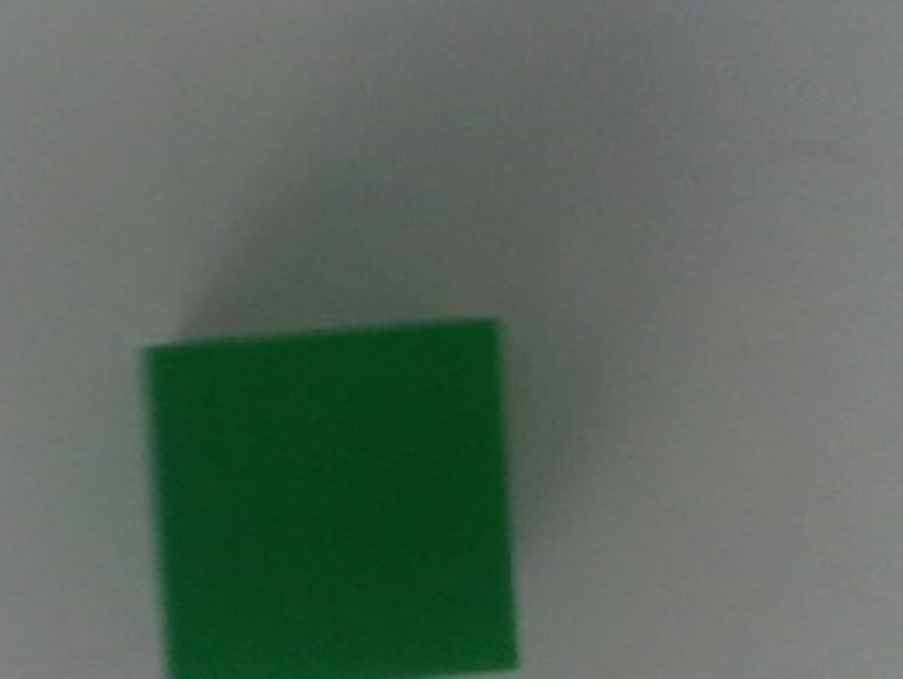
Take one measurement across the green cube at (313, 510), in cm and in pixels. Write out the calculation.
Physical span ≈ 4.8 cm
Edges: (160, 521), (506, 497)
Span in the image = √((506 - 160)² + (521 - 497)²) = 347 px
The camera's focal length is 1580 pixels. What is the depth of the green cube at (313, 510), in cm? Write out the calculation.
Distance from the camera = focal length · physical span / span in the image = 1580 · 4.8 / 347 = 21.9 cm
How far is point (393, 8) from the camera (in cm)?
26.3
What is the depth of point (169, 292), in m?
0.264
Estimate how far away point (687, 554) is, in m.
0.269
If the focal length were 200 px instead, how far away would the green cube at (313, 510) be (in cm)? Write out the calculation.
Distance from the camera = focal length · physical span / span in the image = 200 · 4.8 / 347 = 2.8 cm
